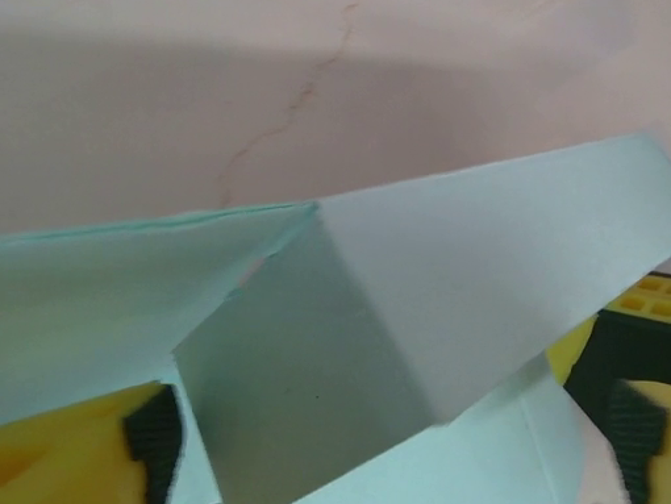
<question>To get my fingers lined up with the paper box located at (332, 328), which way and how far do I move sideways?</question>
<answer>It's 1.1 cm to the left.</answer>
